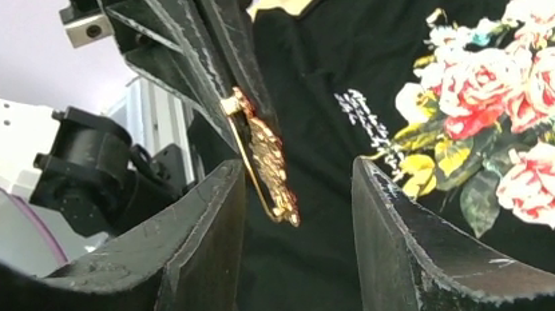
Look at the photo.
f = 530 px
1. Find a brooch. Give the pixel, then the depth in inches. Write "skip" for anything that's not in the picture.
column 264, row 158, 6 inches
